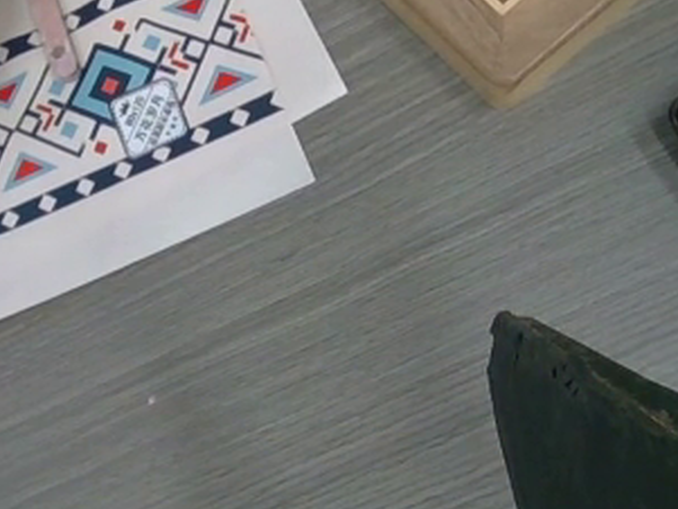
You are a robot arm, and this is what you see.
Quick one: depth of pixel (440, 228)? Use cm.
33.9
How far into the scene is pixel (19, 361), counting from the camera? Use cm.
35.7
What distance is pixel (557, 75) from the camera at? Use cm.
34.3
